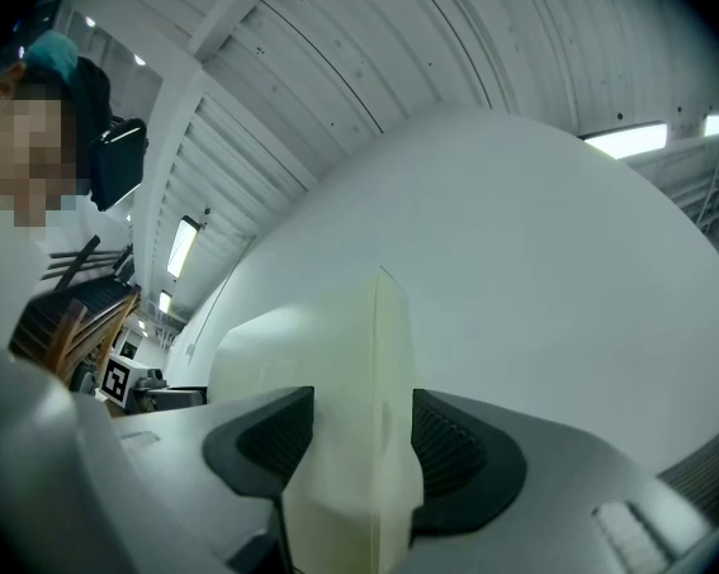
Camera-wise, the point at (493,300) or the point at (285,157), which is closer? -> the point at (493,300)
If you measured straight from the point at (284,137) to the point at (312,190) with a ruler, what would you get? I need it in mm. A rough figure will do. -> It's about 400 millimeters.
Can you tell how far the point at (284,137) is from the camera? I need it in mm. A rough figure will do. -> That's 1017 millimeters.
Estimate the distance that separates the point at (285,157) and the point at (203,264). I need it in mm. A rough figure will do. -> Approximately 2078 millimeters.
